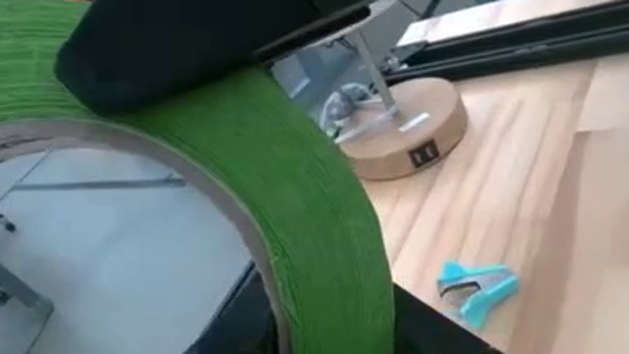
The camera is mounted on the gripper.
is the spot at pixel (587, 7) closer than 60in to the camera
yes
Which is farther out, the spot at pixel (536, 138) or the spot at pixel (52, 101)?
the spot at pixel (536, 138)
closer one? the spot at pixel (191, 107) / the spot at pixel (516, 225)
the spot at pixel (191, 107)
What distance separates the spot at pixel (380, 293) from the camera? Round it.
3in
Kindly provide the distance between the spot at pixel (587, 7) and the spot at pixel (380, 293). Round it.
25in
